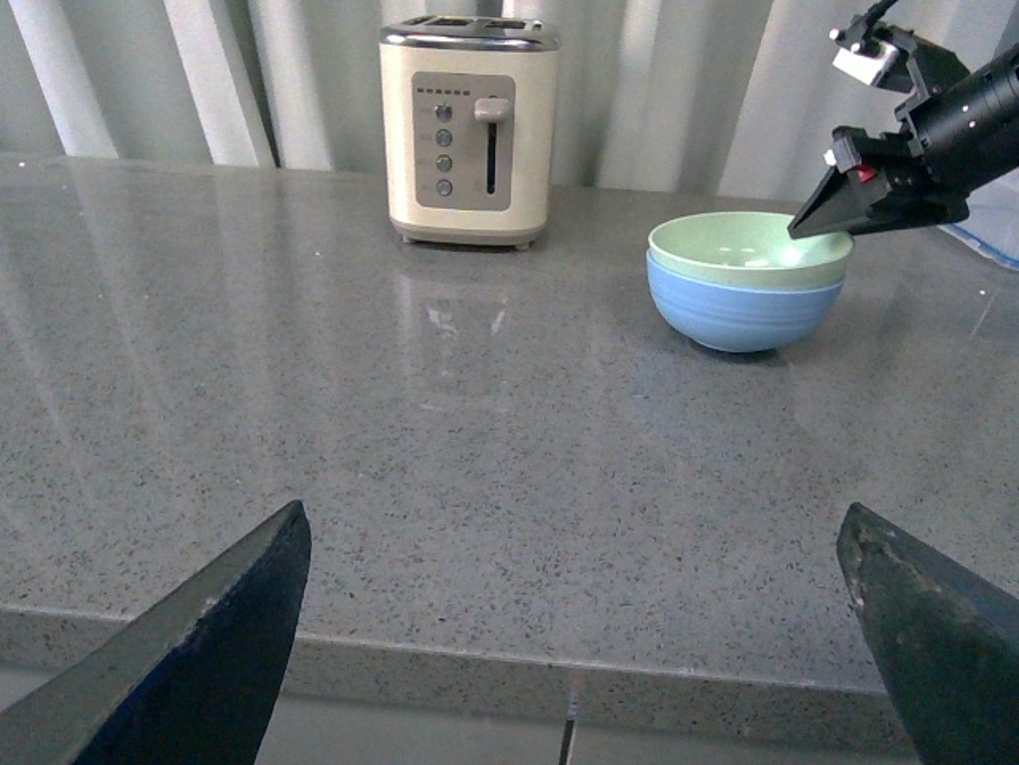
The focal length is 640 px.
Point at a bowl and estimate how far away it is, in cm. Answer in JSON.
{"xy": [749, 251], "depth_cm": 47.1}
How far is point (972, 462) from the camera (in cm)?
35.0
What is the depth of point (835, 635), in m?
0.252
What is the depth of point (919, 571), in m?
0.083
